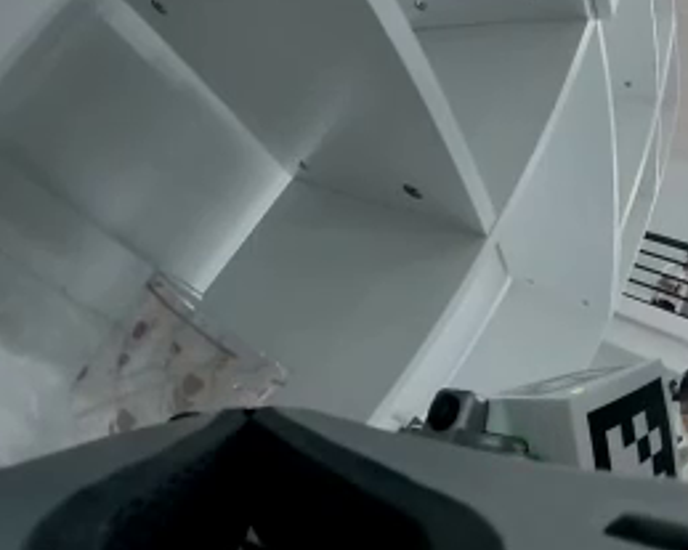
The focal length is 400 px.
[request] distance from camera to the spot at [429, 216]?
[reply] 30.8 cm
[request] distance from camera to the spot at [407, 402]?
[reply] 88.1 cm
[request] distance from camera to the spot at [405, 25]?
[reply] 16.3 cm
